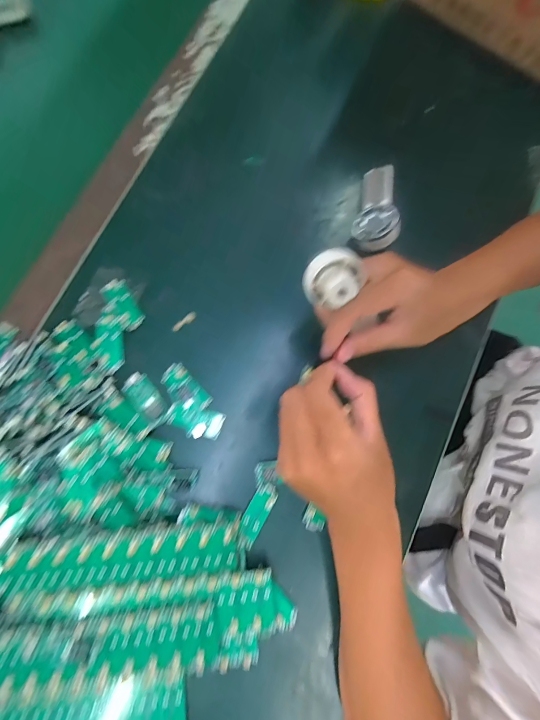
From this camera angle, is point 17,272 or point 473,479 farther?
point 17,272

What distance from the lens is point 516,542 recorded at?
0.24 metres

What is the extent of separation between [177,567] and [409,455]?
0.764 feet

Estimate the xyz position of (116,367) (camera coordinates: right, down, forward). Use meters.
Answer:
(-0.146, 0.007, 0.317)

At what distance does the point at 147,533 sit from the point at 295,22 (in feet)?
1.95

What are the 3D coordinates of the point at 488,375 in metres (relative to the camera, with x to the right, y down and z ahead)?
(0.265, 0.018, 0.405)

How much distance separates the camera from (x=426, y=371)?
1.107 feet

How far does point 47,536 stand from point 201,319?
0.23 metres

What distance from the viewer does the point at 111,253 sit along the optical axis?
0.33 meters

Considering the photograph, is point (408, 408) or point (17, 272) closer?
point (408, 408)

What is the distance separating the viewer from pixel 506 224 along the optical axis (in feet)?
1.87

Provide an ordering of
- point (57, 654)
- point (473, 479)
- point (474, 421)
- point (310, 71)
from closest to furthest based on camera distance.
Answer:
point (57, 654) < point (473, 479) < point (474, 421) < point (310, 71)

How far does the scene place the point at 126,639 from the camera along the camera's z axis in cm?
26.2

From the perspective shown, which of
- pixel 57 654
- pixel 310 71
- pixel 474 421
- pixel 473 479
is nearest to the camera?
pixel 57 654

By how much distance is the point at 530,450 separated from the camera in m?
0.27

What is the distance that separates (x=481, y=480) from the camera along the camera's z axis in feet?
0.98

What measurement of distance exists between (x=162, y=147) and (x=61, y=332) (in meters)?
0.23

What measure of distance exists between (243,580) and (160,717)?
12.2 centimetres

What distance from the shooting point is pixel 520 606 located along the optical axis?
0.22 metres

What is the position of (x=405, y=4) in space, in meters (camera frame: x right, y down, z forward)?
(0.156, -0.412, 0.387)

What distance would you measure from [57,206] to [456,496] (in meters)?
0.62

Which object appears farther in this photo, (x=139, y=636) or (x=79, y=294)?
(x=79, y=294)

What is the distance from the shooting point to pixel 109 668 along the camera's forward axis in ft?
0.87
